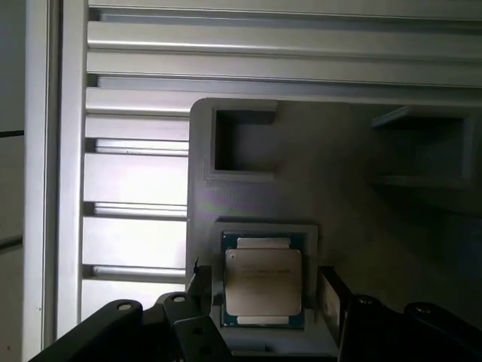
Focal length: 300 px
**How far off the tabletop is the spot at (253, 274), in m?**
It's 0.022 m up.

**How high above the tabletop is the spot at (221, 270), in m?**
It's 0.016 m up.

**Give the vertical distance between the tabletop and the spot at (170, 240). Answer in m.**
It's 0.000 m up.

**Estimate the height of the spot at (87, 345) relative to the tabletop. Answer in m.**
It's 0.107 m up.

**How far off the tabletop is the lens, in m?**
The camera is at 0.183 m.

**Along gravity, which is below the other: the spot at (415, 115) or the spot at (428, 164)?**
The spot at (428, 164) is lower.

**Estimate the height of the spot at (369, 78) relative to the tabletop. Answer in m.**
It's 0.000 m up.

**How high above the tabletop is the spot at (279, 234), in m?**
Its height is 0.019 m.

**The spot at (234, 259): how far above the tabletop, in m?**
It's 0.022 m up.

